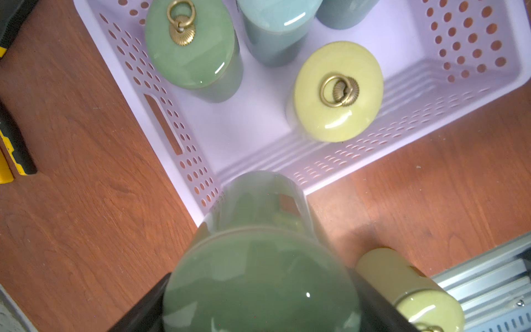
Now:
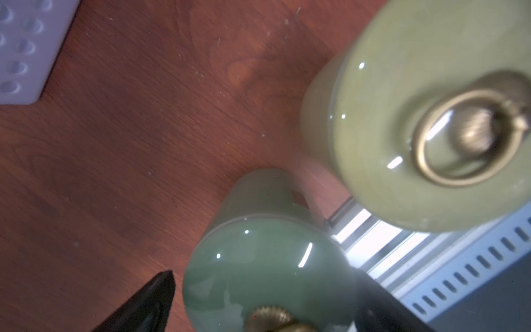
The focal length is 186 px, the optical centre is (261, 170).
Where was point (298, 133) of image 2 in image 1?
[352, 266]
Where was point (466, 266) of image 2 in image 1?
out of view
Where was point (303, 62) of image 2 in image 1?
[367, 238]
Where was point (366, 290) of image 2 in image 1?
on the gripper
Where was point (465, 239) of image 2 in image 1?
out of view
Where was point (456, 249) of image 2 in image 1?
out of view
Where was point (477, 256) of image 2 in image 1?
out of view
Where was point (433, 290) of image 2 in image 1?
out of view
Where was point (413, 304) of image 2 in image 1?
out of view
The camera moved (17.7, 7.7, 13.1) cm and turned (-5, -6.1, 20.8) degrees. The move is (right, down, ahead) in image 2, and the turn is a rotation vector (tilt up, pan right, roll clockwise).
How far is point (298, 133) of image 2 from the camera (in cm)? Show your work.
Same point in image 1: (352, 266)
Lens distortion: small, but non-square pixels can throw off triangulation
Depth by eye ≈ 14.6 cm
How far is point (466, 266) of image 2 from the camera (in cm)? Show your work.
Same point in image 1: out of view, so can't triangulate
Depth by eye ≈ 16.3 cm
